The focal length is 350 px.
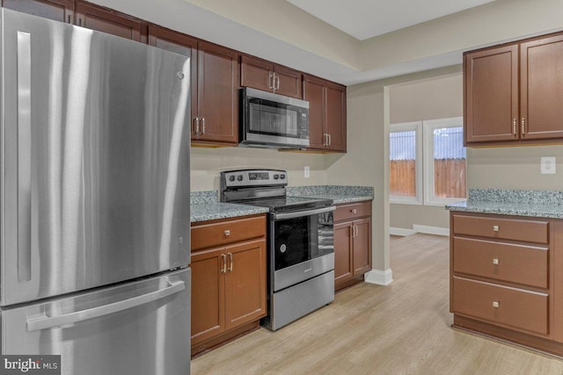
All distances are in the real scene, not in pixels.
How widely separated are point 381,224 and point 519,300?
4.84 feet

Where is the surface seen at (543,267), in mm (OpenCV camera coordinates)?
(1702, 521, 2262)

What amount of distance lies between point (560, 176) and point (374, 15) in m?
1.89

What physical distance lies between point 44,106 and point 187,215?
2.43ft

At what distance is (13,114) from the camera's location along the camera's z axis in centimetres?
119

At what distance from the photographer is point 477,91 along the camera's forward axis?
2750mm

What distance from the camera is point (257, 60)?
2.91m

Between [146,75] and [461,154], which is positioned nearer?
[146,75]

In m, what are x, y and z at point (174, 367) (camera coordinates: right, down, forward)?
(-0.51, 0.87, 1.67)

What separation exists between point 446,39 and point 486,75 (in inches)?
17.0

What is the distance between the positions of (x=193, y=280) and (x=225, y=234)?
35 centimetres

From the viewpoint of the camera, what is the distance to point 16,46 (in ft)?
3.91

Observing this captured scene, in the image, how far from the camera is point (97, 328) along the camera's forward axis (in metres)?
1.38

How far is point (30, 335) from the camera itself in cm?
124

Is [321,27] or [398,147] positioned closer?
[321,27]

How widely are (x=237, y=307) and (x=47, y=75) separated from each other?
177cm

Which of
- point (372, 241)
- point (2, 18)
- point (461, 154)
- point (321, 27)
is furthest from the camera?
point (461, 154)

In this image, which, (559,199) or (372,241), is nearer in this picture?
(559,199)

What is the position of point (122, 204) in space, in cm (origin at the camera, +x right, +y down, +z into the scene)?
(-66, 7, 145)

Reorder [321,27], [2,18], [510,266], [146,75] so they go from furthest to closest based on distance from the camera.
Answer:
1. [321,27]
2. [510,266]
3. [146,75]
4. [2,18]

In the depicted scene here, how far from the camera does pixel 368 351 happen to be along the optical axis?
7.64 ft

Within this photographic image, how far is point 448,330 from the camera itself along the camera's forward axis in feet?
8.58

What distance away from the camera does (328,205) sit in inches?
120
